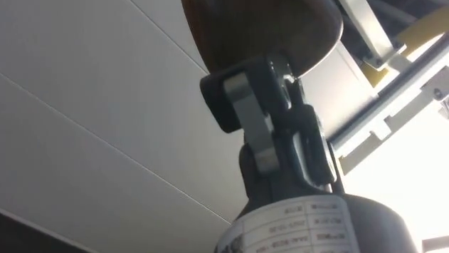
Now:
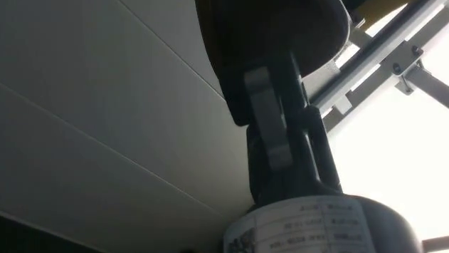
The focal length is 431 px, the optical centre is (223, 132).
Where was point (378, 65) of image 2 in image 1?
[419, 91]
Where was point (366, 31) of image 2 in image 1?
[407, 57]
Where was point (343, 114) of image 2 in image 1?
[382, 140]
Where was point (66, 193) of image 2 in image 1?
[102, 210]
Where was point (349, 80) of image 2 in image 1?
[387, 105]
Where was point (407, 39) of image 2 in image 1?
[448, 65]
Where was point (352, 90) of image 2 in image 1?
[391, 115]
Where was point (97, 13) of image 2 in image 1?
[136, 37]
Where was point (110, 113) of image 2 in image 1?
[146, 133]
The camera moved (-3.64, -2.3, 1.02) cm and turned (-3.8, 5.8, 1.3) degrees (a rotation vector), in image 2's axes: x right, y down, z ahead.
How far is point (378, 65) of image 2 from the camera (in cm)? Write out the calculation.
Match in image 1: (419, 91)
Lens distortion: small
With the camera's turn undone = (419, 91) rotated by (3.8, -5.8, -1.3) degrees = (369, 60)
Parallax in x = 369 - 378 = -9 px, too small to triangulate
Estimated depth ≈ 168.2 cm
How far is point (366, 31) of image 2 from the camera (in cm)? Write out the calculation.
Match in image 1: (407, 57)
Lens distortion: small
With the camera's turn undone = (407, 57) rotated by (3.8, -5.8, -1.3) degrees = (358, 27)
Parallax in x = 358 - 366 = -8 px, too small to triangulate
Estimated depth ≈ 197.0 cm
